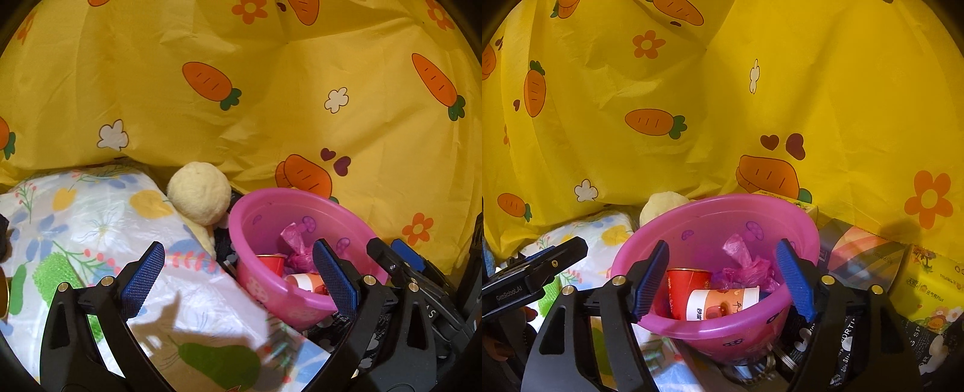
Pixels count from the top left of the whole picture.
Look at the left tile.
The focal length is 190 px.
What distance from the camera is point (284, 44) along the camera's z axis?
36.6 cm

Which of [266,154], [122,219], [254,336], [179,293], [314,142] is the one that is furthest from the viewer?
[266,154]

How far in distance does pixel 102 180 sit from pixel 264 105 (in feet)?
1.418

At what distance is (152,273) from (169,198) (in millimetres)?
291

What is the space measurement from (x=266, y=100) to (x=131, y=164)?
0.383 meters

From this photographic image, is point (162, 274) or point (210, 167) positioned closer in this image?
point (162, 274)

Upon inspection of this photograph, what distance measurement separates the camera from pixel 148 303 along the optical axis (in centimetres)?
15.9

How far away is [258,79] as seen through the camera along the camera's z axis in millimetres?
414

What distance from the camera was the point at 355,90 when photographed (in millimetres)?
293

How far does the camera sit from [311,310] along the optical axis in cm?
15.6

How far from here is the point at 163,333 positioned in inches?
5.30

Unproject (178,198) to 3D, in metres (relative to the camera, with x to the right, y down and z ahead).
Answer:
(-0.120, 0.012, 0.352)

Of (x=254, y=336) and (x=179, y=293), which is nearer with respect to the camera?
(x=254, y=336)

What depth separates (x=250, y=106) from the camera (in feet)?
1.508

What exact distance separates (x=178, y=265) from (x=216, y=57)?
16.63 inches

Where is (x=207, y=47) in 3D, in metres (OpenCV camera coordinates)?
(-0.070, -0.323, 0.313)

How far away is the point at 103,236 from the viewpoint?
203 mm
